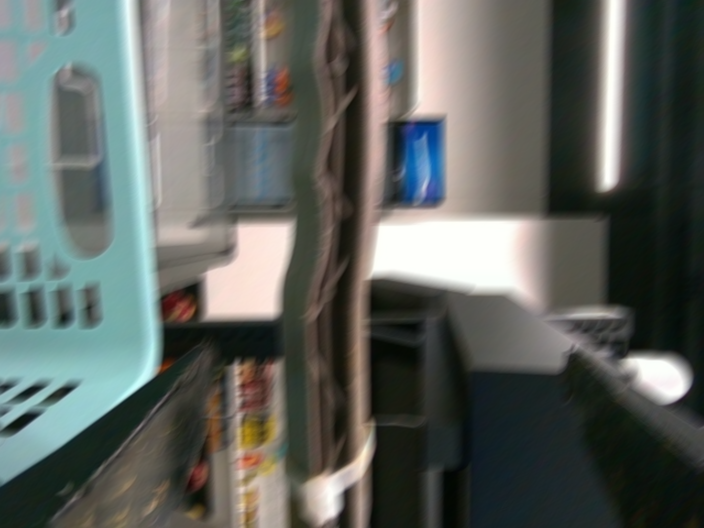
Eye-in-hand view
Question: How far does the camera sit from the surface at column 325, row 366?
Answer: 8.9 centimeters

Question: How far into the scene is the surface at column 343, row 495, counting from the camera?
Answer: 9.5 centimeters

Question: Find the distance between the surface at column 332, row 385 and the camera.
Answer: 9.0 centimeters

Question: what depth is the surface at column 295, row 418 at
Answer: 8.7 centimeters

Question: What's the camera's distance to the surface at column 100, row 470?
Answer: 6.2 centimeters

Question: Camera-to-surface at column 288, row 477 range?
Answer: 9.0 centimeters

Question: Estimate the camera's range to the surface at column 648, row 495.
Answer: 7.6 centimeters

